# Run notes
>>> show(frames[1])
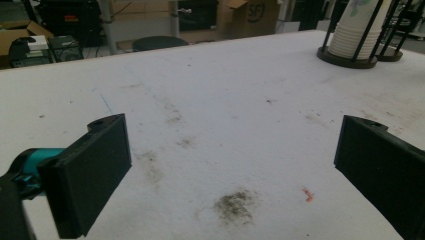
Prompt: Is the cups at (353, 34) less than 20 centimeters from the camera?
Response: Nope.

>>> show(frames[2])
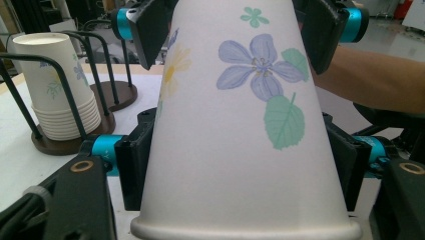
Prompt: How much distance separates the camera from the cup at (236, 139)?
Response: 5.6 centimeters.

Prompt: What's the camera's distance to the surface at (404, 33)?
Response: 418.6 centimeters.

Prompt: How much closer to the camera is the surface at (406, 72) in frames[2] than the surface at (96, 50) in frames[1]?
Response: 177.1 centimeters.

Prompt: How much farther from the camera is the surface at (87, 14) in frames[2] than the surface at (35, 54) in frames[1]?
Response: 191.0 centimeters.

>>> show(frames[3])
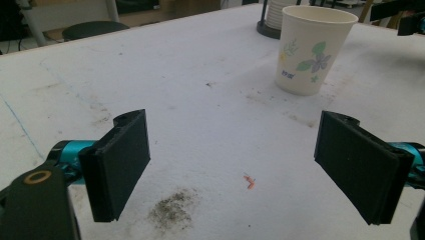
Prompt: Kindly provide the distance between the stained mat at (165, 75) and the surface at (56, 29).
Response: 172.1 centimeters.

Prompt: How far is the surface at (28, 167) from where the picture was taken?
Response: 15.4 centimeters.

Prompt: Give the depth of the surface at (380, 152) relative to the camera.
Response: 6.8 centimeters.

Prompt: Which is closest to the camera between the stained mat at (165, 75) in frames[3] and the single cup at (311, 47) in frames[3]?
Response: The single cup.

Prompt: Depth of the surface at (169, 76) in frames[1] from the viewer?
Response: 32.1 centimeters.

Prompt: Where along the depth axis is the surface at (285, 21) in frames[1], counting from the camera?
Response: 220.9 centimeters.

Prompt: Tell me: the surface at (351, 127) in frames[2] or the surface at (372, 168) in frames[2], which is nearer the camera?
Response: The surface at (372, 168) in frames[2].

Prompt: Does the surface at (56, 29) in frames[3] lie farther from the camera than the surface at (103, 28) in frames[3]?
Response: Yep.

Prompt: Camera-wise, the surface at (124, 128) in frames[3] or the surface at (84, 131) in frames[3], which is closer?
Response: The surface at (124, 128) in frames[3].

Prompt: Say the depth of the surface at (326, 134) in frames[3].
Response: 9.9 centimeters.

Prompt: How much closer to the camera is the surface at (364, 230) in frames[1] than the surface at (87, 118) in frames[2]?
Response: 15.4 centimeters.

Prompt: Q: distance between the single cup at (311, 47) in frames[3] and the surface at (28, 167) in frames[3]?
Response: 25.7 centimeters.

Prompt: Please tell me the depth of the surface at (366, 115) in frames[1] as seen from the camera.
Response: 25.6 centimeters.

